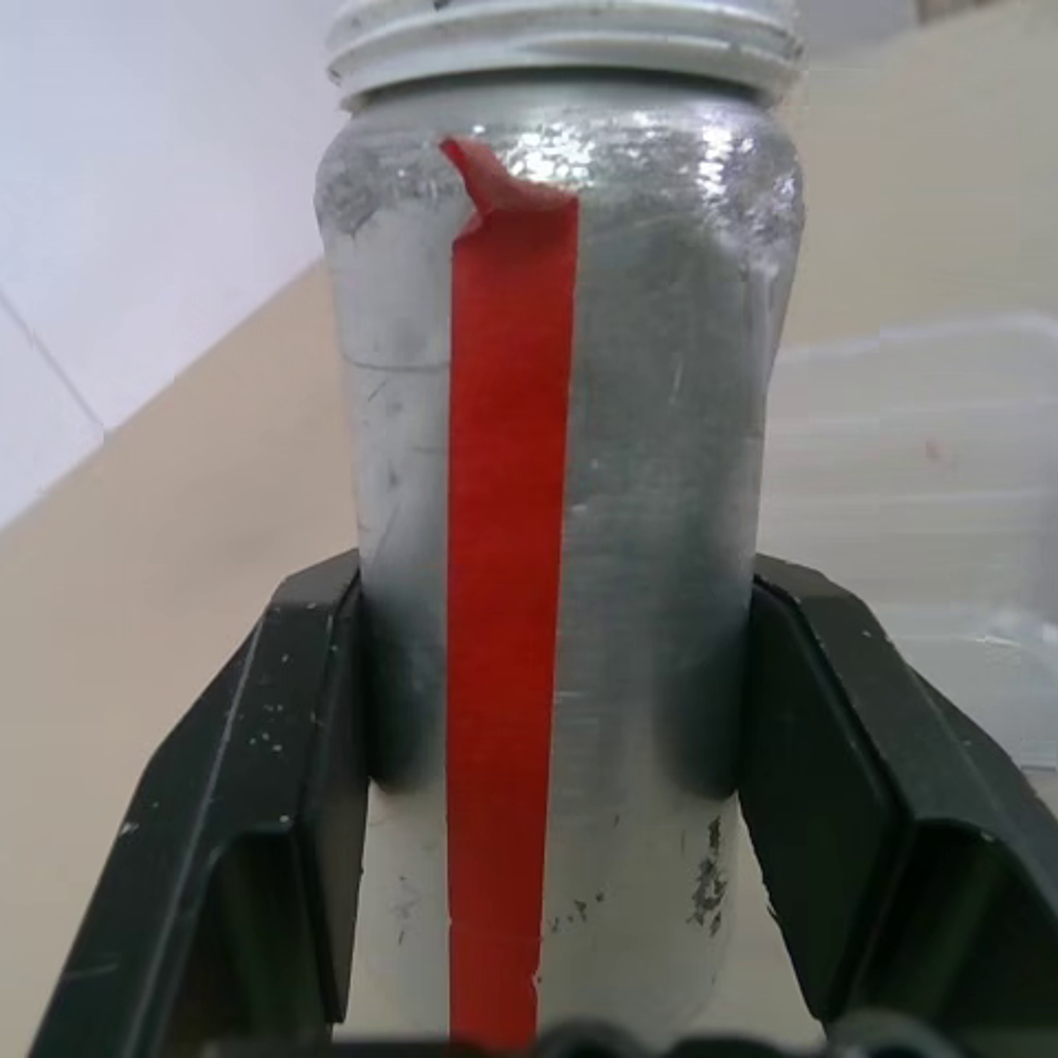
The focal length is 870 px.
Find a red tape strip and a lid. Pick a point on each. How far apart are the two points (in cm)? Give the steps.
Red tape strip: pixel (516, 254), depth ≈ 6.2 cm
Lid: pixel (384, 42), depth ≈ 6.5 cm
Gap across the image ≈ 2.0 cm
Depth gap = 6.5 - 6.2 = 0.3 cm
Total distance = √(gap across the image² + depth gap²) = √(2.0² + 0.3²) = 2.0 cm
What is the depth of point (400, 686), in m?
0.083
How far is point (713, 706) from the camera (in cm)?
8.0
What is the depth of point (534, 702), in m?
0.073
